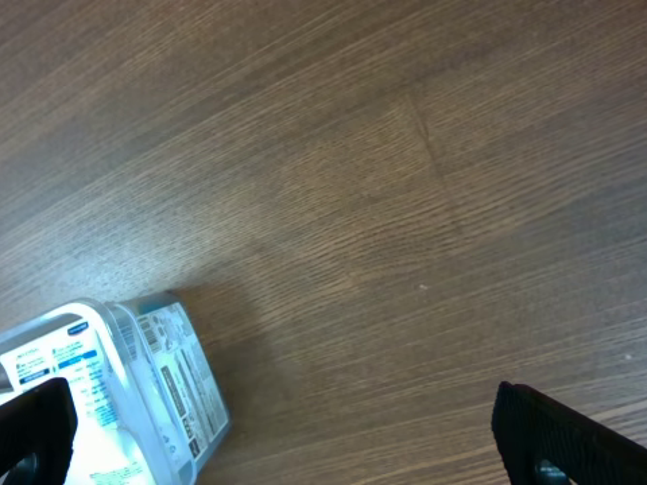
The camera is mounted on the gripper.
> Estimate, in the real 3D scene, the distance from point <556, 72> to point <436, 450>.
About 24.2 centimeters
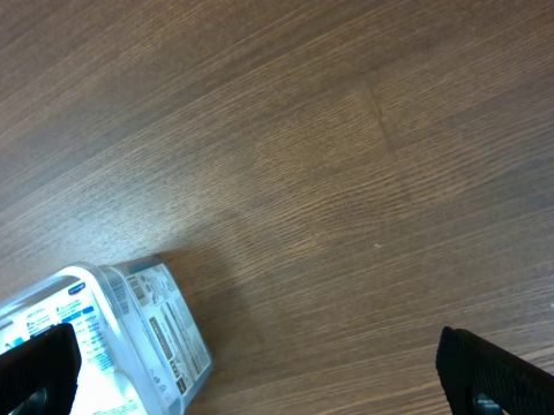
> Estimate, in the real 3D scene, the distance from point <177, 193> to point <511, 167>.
About 24.8 centimeters
